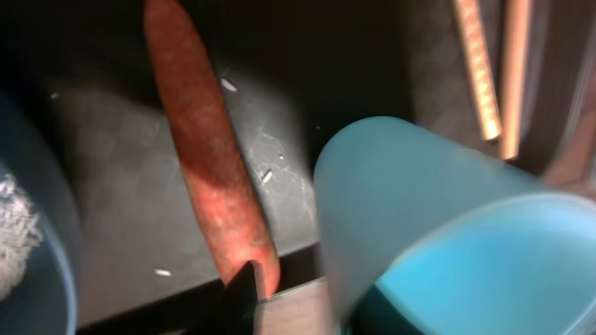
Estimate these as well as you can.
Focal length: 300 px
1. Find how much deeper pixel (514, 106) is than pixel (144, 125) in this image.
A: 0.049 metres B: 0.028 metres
B
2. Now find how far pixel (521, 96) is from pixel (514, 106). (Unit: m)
0.007 metres
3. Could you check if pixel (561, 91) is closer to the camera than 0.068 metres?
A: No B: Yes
A
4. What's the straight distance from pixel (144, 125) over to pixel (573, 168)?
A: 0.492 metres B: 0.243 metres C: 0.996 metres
B
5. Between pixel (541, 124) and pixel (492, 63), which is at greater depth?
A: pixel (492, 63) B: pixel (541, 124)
B
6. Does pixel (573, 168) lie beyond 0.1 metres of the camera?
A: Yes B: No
A
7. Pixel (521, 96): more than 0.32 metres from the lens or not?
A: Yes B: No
B
